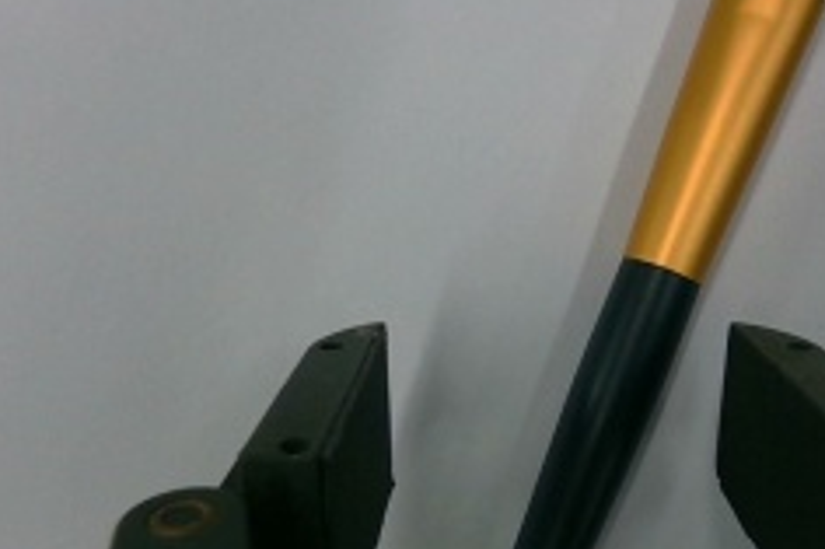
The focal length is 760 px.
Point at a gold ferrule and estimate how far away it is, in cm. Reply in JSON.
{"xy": [767, 8], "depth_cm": 11.3}
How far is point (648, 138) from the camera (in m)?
0.121
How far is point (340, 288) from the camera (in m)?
0.125
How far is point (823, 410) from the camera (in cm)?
7.4
